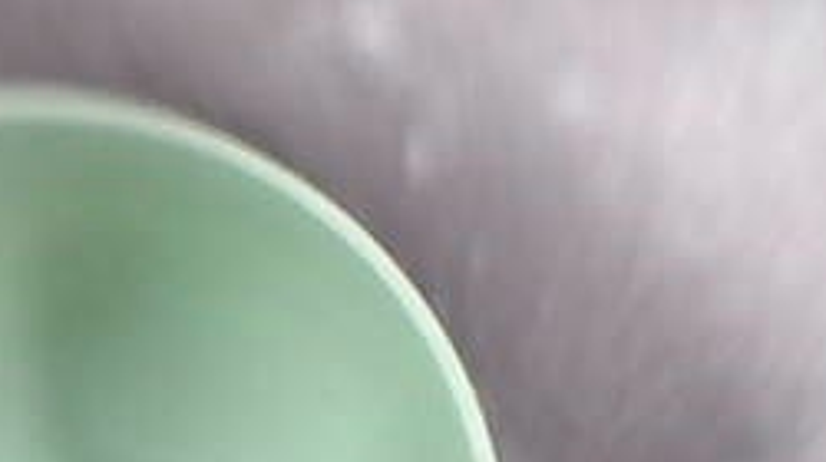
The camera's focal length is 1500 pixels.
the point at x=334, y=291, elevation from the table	6.2 centimeters
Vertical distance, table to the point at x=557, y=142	0.0 centimeters
